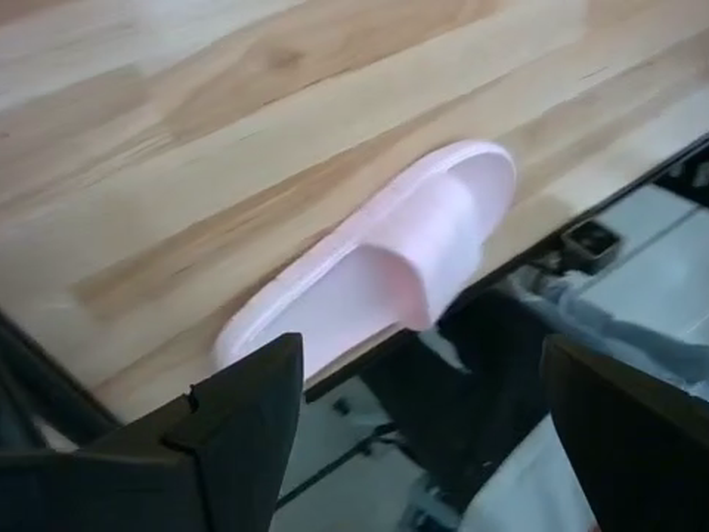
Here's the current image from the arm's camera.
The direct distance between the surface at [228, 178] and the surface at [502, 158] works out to 20.1 cm.
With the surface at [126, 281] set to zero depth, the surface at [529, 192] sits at 14.2 cm.
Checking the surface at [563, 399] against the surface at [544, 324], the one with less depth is the surface at [563, 399].
